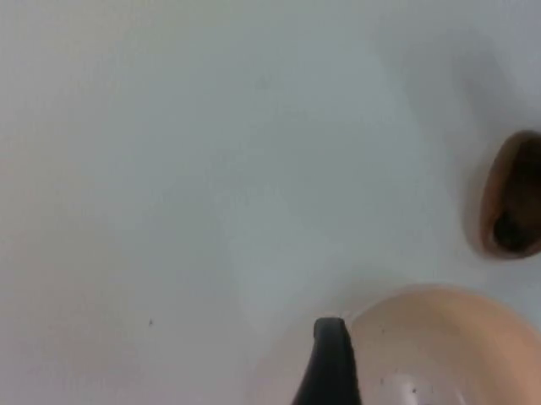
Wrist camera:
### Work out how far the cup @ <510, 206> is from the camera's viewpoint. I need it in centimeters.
About 37.0 cm

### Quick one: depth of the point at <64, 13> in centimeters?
About 40.6 cm

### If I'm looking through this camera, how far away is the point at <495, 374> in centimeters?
About 30.3 cm

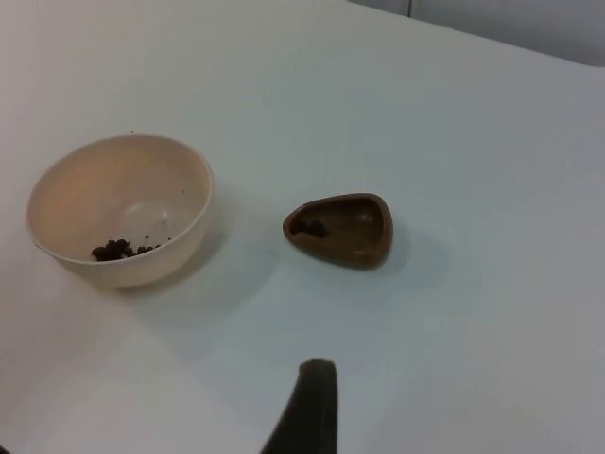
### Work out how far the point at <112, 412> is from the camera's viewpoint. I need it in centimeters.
About 41.0 cm

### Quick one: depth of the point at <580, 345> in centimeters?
About 43.2 cm

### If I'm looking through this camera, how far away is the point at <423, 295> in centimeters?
About 46.7 cm

